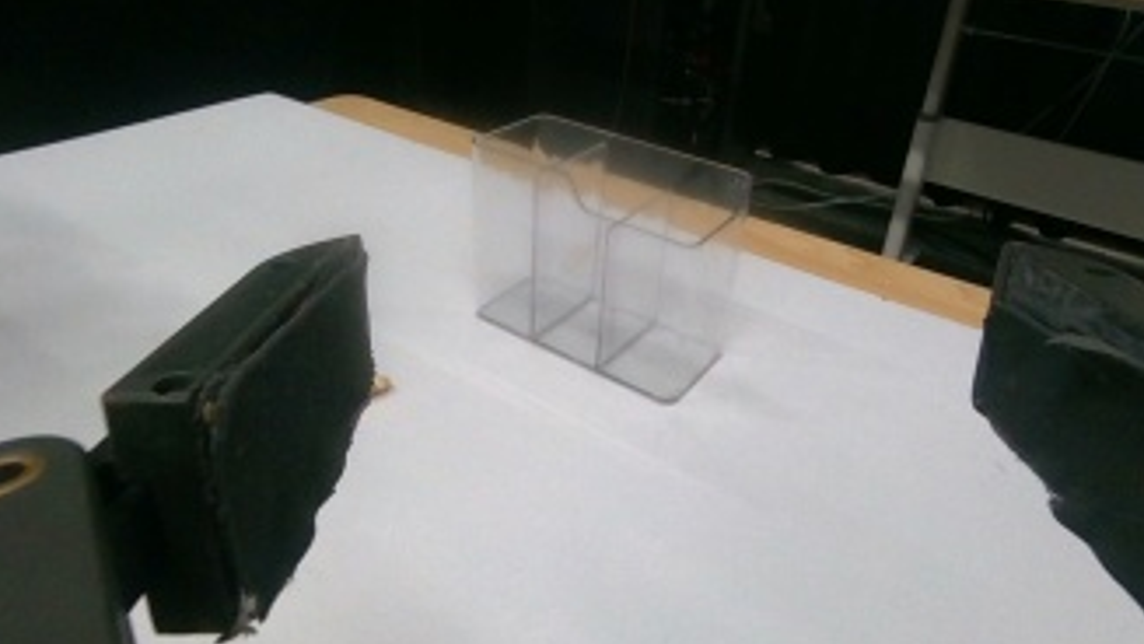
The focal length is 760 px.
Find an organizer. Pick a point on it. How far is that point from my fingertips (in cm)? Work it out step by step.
Where the fingertips would meet: at (657, 289), depth ≈ 11.2 cm
Organizer: at (610, 253), depth ≈ 34.3 cm
Ahead = object depth − fingertip depth = 34.3 − 11.2 = 23.1 cm
Right of the fingertips ≈ -0.3 cm
Down from the fingertips ≈ -0.2 cm
Total distance = √(ahead² + right² + down²) = √(23.1² + (-0.3)² + (-0.2)²) = 23.1 cm
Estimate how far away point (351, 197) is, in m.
0.542
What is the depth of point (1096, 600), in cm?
27.7
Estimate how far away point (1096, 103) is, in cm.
167.5
